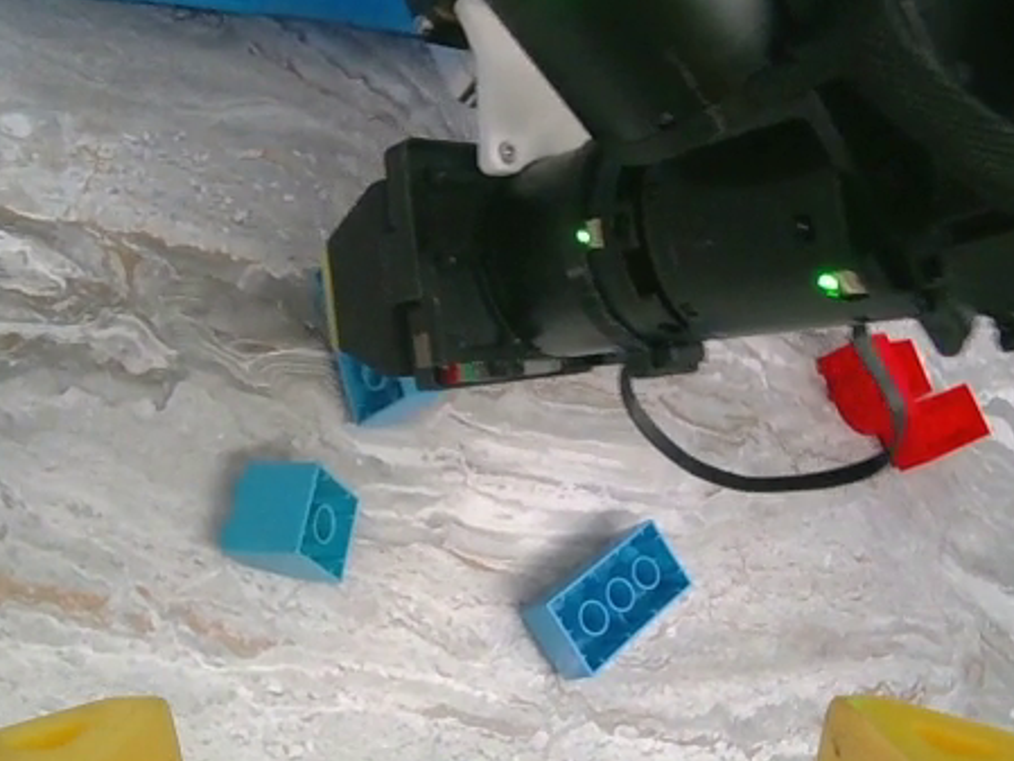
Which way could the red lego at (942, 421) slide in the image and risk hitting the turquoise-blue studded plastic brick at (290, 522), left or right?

left

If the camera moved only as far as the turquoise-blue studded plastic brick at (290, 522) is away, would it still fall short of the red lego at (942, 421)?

yes

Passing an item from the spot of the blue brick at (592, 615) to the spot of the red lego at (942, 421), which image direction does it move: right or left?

right

